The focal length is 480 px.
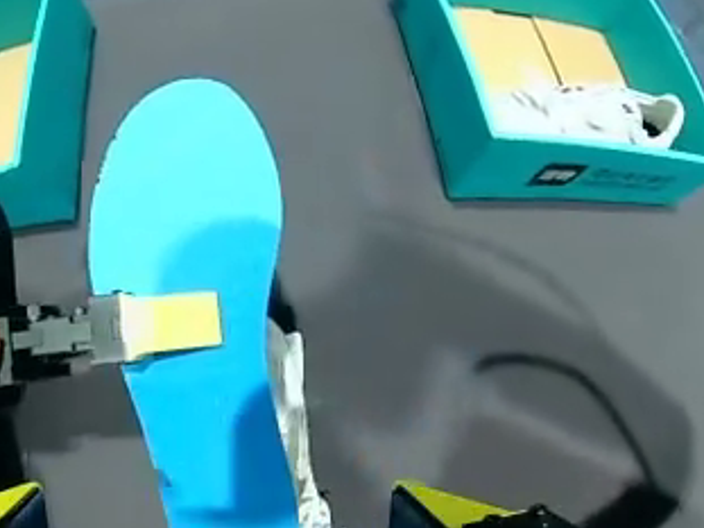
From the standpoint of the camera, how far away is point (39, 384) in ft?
1.356

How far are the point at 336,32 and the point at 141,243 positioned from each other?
48.1cm

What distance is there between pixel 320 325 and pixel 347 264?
0.224 ft

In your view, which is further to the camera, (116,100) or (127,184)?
(116,100)

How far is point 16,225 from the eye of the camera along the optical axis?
0.440 m

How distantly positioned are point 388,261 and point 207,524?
352 mm

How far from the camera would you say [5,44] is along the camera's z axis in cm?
49.1

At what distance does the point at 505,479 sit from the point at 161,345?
42.0 cm

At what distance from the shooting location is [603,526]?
0.456m

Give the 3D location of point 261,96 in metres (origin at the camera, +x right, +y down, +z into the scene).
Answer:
(-0.096, -0.197, 0.531)

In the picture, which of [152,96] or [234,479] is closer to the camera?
[234,479]

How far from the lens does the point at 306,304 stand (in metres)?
0.474

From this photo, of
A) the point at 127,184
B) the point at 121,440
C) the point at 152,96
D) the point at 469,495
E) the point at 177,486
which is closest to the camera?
the point at 177,486

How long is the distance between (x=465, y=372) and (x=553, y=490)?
0.575 feet

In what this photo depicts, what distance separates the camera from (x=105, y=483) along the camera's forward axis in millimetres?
398

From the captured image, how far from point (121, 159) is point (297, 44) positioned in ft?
1.384

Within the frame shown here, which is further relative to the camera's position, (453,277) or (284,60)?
(284,60)

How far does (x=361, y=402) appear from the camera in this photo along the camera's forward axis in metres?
0.456

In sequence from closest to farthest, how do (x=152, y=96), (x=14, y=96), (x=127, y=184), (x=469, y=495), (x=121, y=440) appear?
(x=127, y=184), (x=152, y=96), (x=121, y=440), (x=469, y=495), (x=14, y=96)

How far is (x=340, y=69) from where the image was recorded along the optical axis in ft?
1.820

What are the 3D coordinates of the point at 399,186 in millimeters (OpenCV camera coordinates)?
(54, -84, 521)

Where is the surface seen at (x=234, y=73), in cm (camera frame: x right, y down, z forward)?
(-12.9, -23.2, 53.6)

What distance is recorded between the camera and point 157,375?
181 millimetres
